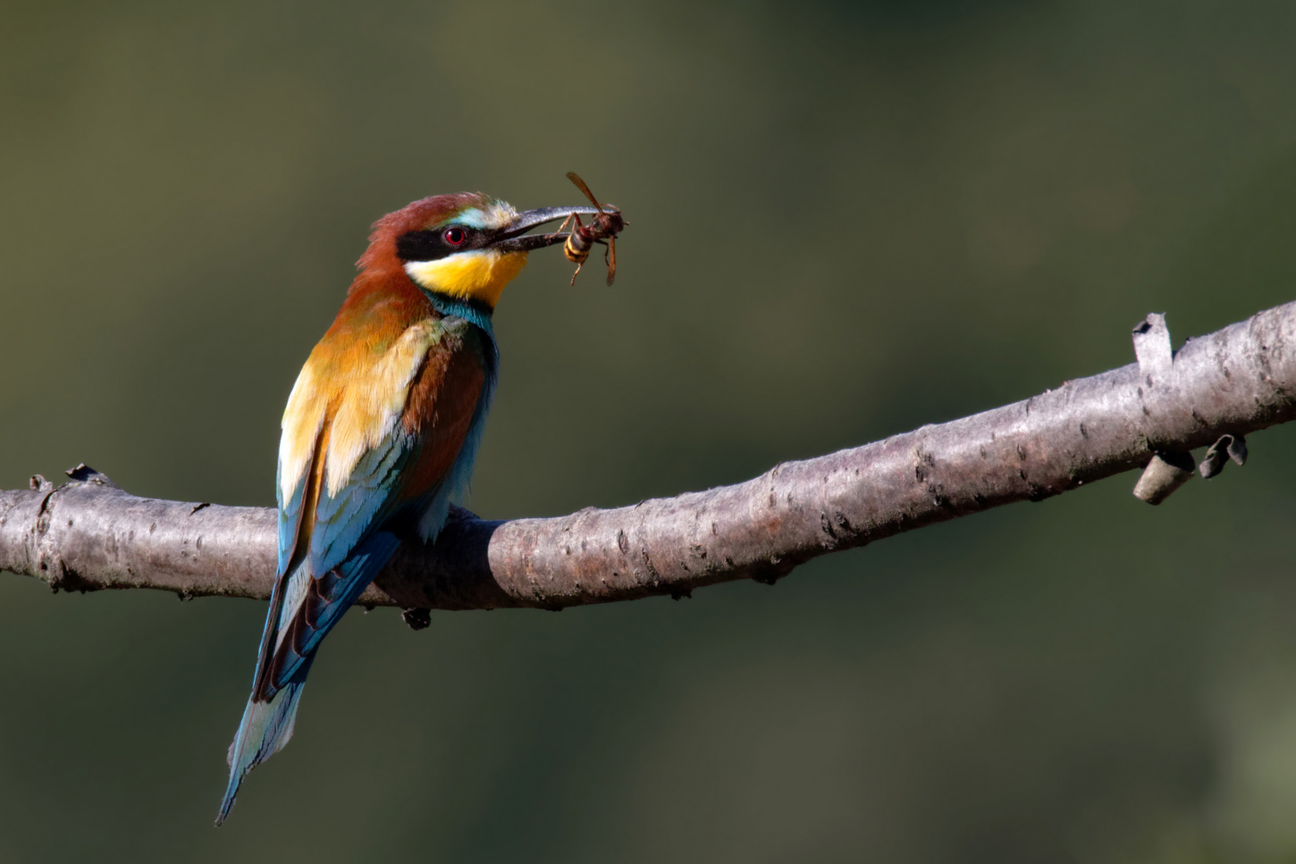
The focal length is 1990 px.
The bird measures seven centimetres across.
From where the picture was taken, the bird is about sixty-six centimetres away.
